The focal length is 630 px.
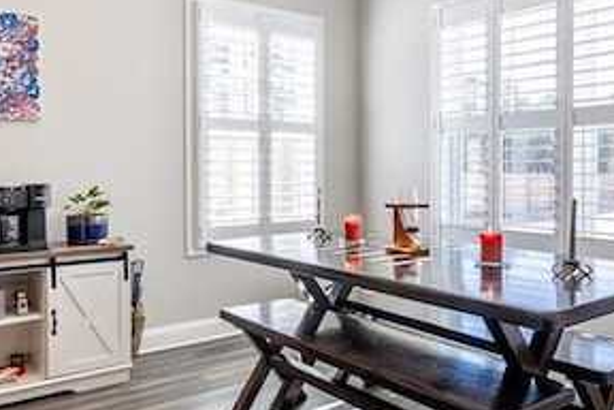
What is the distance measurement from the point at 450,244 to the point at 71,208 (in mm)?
2265

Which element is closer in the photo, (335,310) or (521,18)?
(335,310)

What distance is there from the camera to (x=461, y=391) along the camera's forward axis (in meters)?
2.15

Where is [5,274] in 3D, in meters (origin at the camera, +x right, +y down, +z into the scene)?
(-1.62, 0.37, 3.51)

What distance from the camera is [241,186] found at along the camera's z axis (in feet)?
14.9

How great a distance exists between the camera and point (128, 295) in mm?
3717

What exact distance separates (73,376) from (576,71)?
3311 millimetres

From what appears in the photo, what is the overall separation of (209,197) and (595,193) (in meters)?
2.47

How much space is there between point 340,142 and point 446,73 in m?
1.07

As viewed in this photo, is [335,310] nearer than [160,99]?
Yes

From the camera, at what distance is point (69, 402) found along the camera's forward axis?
3.43 meters

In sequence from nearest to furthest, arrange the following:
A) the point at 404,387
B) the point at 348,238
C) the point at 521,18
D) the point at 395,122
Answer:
the point at 404,387 < the point at 348,238 < the point at 521,18 < the point at 395,122

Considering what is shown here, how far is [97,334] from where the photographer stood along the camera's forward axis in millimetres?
3602

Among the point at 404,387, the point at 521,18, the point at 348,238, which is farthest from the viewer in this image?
the point at 521,18

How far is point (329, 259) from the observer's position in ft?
8.73

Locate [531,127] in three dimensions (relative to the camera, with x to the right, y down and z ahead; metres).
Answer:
(1.42, -0.49, 3.89)

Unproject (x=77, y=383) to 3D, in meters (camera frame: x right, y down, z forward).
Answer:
(-1.24, 0.96, 3.55)

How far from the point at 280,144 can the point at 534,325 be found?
3.17 metres

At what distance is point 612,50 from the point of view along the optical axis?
3432 mm

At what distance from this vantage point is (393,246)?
284cm

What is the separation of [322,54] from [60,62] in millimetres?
1986

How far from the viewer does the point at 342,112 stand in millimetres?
5112

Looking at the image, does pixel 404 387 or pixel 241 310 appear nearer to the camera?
pixel 404 387
